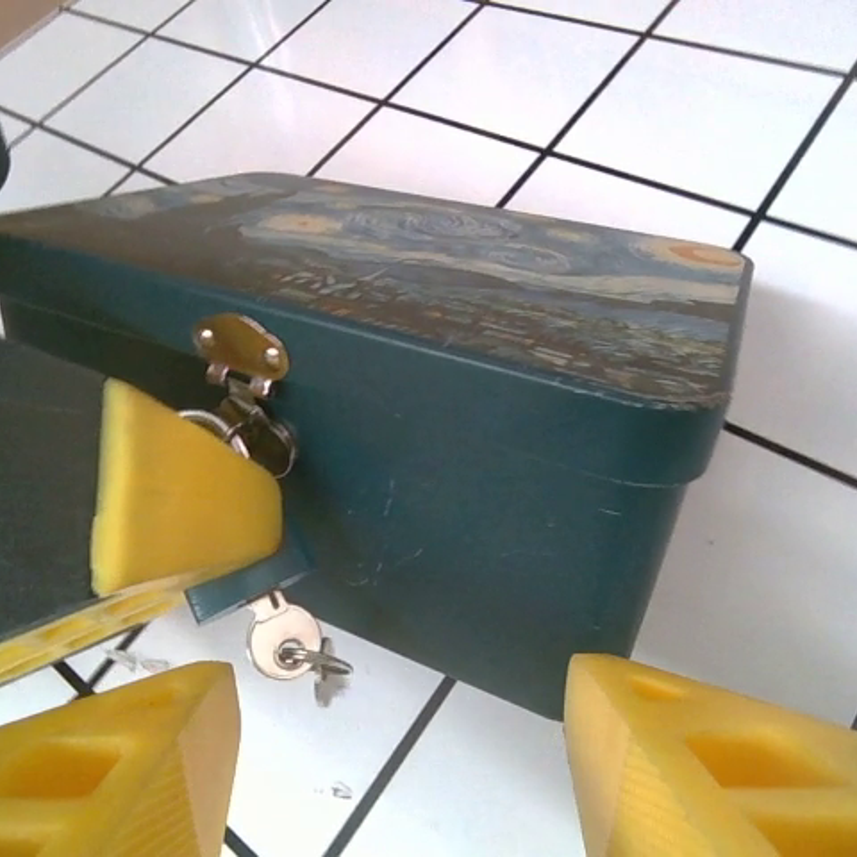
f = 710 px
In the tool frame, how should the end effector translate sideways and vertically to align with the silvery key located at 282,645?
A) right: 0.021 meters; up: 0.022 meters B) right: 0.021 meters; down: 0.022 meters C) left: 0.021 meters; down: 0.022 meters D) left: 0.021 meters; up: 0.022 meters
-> C) left: 0.021 meters; down: 0.022 meters
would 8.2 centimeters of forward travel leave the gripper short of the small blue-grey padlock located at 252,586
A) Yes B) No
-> B) No
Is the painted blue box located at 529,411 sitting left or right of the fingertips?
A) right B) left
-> A) right
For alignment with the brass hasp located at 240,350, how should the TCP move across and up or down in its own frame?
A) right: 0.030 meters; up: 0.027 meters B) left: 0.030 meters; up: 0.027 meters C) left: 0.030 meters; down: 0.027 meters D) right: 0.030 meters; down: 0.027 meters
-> B) left: 0.030 meters; up: 0.027 meters
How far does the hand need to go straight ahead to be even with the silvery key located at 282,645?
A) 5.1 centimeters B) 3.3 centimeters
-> B) 3.3 centimeters
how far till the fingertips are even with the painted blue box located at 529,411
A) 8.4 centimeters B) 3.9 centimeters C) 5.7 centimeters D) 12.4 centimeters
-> B) 3.9 centimeters
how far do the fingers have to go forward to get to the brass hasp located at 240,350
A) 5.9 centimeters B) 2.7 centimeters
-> A) 5.9 centimeters
